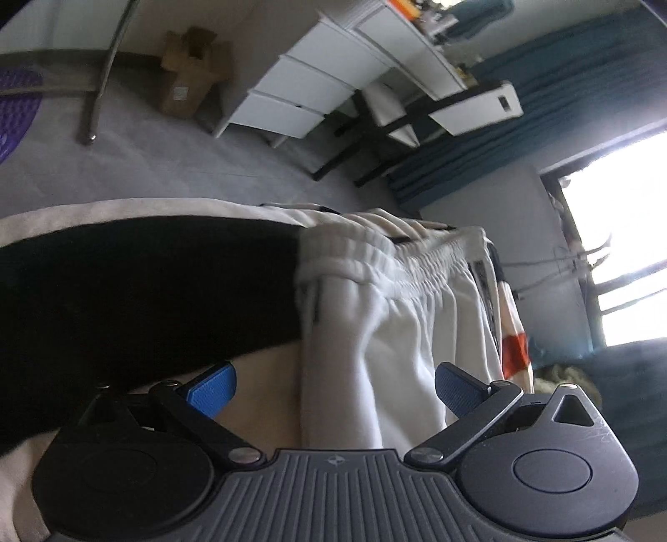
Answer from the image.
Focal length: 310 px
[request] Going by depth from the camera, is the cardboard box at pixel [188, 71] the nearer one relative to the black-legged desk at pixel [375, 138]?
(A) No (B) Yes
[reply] B
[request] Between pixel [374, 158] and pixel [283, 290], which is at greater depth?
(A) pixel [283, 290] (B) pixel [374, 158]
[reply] B
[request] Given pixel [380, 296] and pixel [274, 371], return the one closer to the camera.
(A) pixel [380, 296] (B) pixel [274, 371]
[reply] B
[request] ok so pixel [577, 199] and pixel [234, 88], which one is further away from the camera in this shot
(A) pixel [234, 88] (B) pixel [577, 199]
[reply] B
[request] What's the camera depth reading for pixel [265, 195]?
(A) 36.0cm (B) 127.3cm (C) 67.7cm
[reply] B
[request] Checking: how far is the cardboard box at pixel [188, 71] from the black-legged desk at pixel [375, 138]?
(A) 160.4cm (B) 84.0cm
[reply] B
